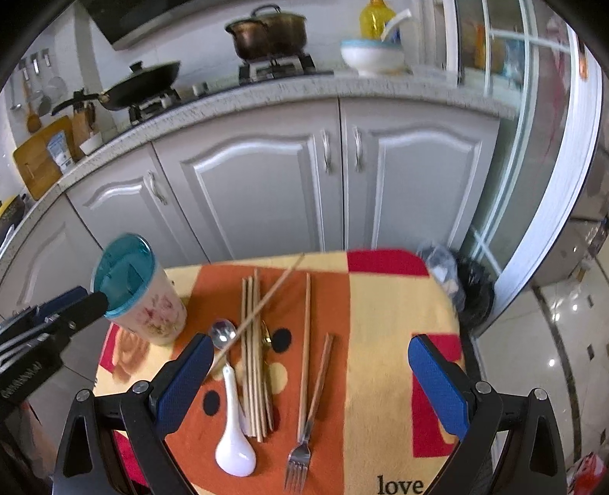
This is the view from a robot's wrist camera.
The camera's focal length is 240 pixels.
the fork near [300, 453] depth (from camera) - 18.3 centimeters
3D distance between the fork near [300, 453] and the metal spoon near [222, 334] - 18.0 centimeters
relative depth the metal spoon near [222, 334] wrt the white ceramic spoon near [232, 427] - 7.9 centimeters
the point at [456, 133] distance from lens - 44.7 centimeters
camera depth of the point at [205, 284] - 37.5 centimeters
the point at [170, 287] range from camera - 29.6 centimeters
